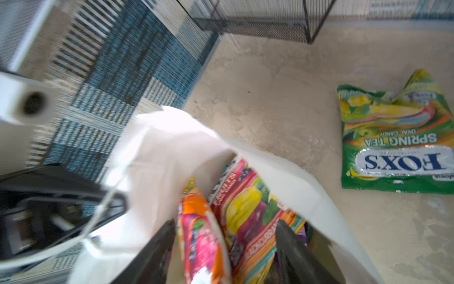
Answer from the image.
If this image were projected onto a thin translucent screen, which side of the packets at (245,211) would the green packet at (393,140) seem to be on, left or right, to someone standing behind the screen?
left

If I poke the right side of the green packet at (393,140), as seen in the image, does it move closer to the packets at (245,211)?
yes

